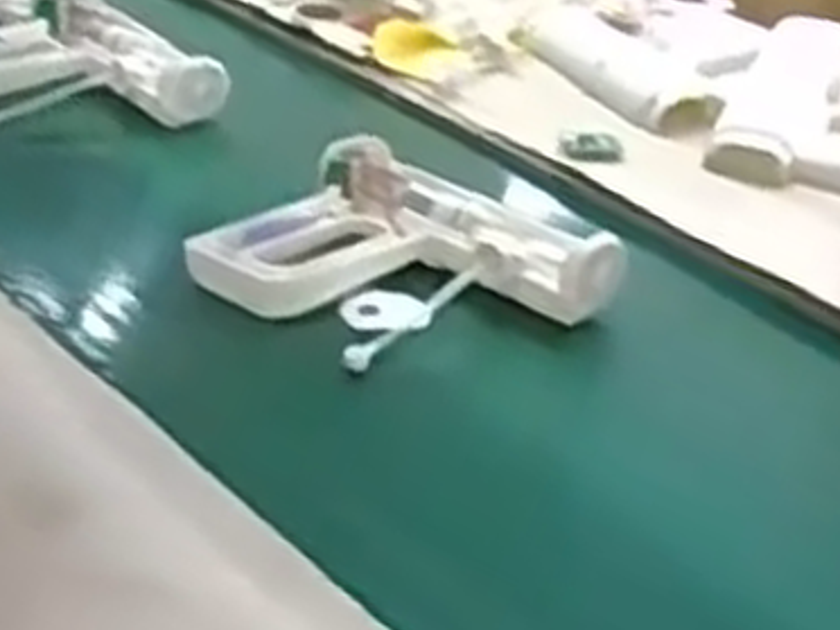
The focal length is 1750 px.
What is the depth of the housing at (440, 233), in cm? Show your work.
Endpoints: (185, 241), (625, 273)
Physical size: about 27.1 cm
Apparent size = sqrt((625 - 185)^2 + (273 - 241)^2) = 441 px
Depth = focal length * physical size / apparent size = 1750 * 27.1 / 441 = 107.5 cm
